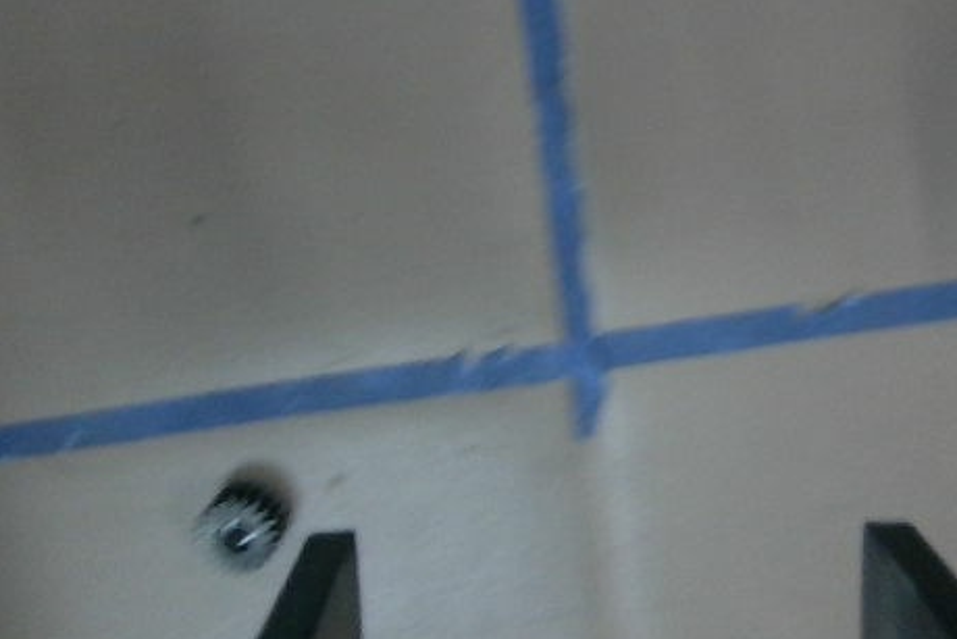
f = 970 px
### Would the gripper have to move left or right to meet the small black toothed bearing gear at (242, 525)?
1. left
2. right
1.

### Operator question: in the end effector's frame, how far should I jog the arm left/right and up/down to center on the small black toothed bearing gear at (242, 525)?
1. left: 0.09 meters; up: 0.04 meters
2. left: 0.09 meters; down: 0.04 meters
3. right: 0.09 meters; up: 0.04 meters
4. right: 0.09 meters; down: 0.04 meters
2.

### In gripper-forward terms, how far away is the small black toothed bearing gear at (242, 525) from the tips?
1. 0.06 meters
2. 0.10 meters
2.

